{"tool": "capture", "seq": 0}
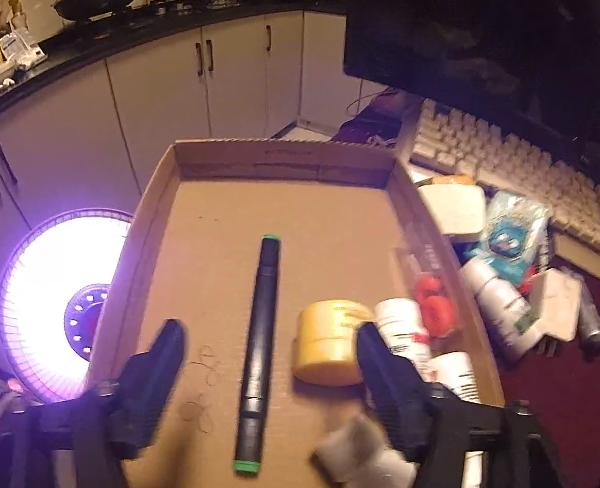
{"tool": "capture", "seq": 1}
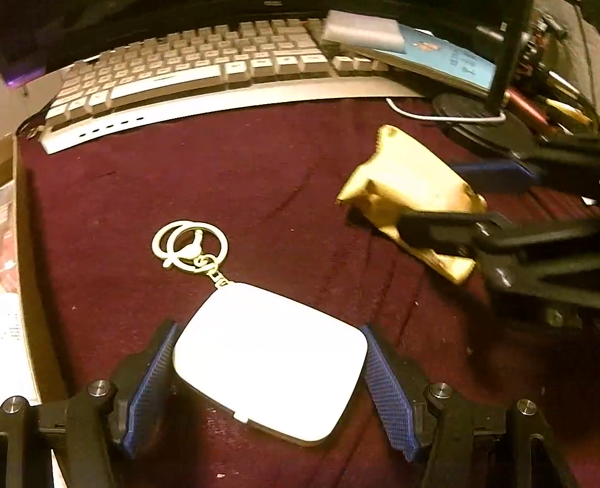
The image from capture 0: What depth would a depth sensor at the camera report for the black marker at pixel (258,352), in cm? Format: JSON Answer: {"estimate_cm": 15.5}
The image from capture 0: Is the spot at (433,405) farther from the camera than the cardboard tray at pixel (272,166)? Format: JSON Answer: {"estimate": false}
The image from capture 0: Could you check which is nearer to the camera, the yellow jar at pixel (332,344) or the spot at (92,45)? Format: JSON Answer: {"estimate": "yellow jar at pixel (332,344)"}
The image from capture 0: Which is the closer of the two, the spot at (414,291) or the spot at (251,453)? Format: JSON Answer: {"estimate": "spot at (251,453)"}
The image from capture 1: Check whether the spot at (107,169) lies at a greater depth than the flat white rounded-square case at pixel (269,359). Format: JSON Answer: {"estimate": true}
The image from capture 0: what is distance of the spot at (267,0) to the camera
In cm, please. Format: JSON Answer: {"estimate_cm": 118.4}
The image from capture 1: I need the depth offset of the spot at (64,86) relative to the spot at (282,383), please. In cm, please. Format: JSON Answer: {"estimate_cm": 15.3}
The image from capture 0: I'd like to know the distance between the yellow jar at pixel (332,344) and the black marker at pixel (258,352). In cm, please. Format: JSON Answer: {"estimate_cm": 4.1}
